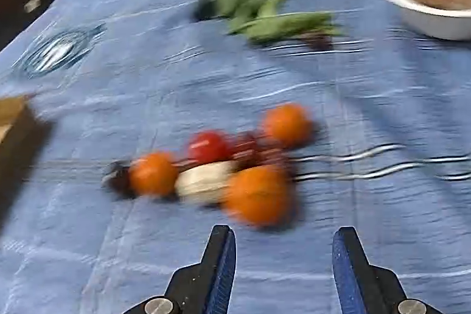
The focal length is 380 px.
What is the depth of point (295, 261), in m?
0.21
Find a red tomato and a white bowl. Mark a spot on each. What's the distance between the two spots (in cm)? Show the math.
Red tomato: pixel (210, 146), depth: about 25.4 cm
White bowl: pixel (450, 25), depth: about 30.9 cm
Gap across the image: about 23.2 cm
Depth gap = 30.9 - 25.4 = 5.5 cm
Total distance = sqrt(gap across the image^2 + depth gap^2) = sqrt(23.2^2 + 5.5^2) = 23.8 cm
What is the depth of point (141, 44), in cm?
42.3
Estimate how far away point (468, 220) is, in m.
0.20
